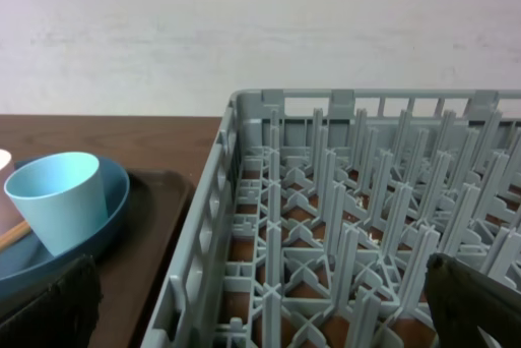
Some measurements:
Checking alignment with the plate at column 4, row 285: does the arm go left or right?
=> Left.
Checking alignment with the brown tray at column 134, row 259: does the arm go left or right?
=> Left.
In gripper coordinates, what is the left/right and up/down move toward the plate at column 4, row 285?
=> Left 18.9 cm, then down 11.4 cm.
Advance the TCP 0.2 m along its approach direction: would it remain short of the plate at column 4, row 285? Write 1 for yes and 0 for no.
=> 0
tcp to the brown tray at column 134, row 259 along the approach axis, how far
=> 18.4 cm.
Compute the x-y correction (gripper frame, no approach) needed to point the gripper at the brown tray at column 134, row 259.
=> Left 12.1 cm, then down 15.1 cm.
